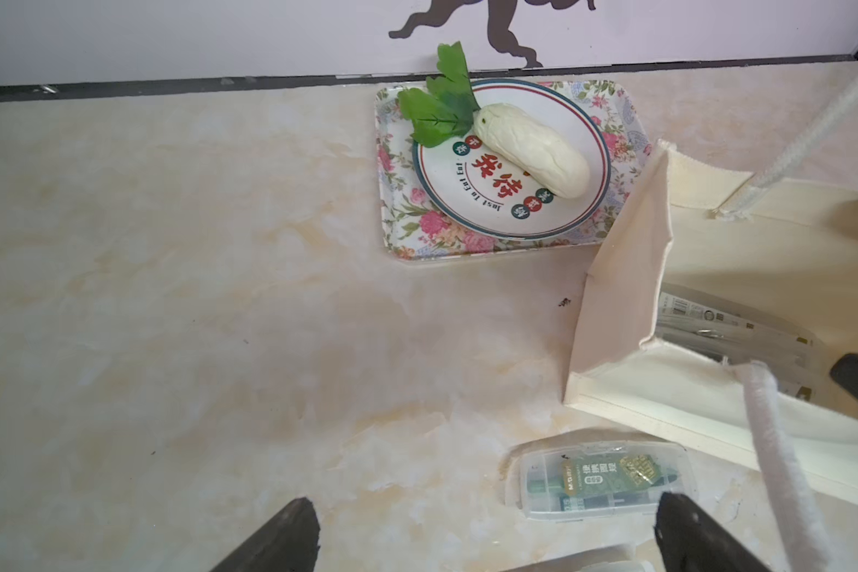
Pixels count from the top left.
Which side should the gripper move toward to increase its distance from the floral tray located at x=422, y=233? right
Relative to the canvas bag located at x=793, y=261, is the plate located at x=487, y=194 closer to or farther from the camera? farther
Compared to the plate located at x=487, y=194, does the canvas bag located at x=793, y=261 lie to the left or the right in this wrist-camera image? right
